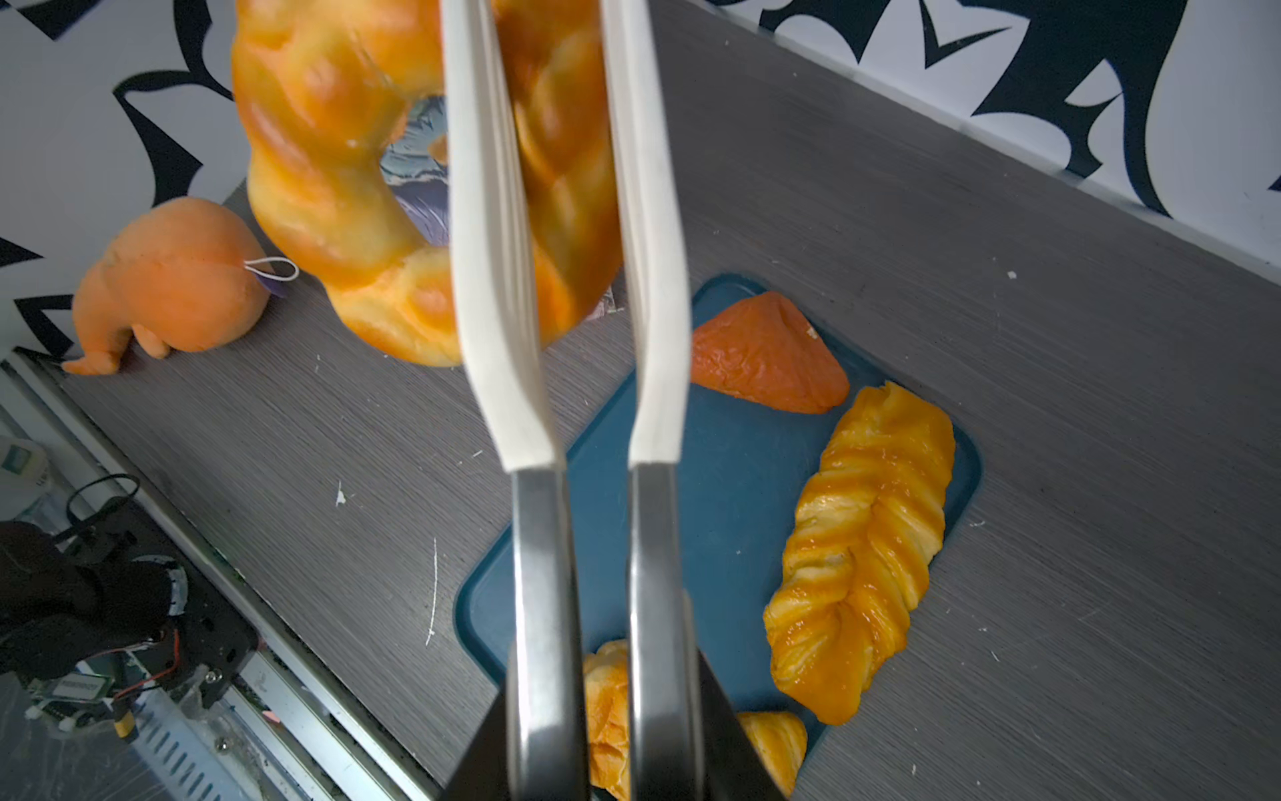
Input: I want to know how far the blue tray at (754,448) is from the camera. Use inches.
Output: 14.7 inches
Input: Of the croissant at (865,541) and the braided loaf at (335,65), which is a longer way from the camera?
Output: the croissant
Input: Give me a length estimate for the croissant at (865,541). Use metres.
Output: 0.222 metres
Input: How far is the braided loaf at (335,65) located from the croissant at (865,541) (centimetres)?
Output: 37.5 centimetres
